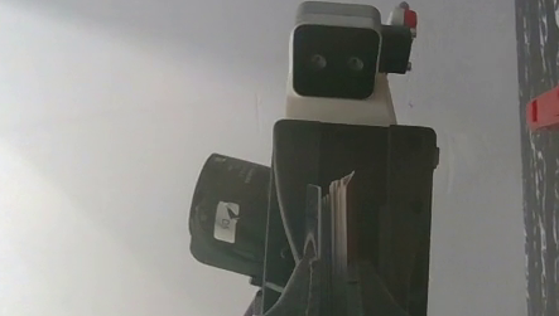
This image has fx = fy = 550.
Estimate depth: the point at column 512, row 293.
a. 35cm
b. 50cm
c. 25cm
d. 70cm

d. 70cm

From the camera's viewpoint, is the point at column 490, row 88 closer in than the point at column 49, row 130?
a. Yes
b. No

a. Yes

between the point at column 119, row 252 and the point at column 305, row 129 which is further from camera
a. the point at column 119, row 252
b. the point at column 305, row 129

a. the point at column 119, row 252

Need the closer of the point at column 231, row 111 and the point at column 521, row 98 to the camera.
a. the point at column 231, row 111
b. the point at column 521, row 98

b. the point at column 521, row 98

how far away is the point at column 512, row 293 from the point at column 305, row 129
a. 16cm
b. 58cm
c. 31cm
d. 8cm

b. 58cm

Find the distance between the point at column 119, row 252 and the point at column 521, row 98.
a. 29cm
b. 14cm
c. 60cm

c. 60cm

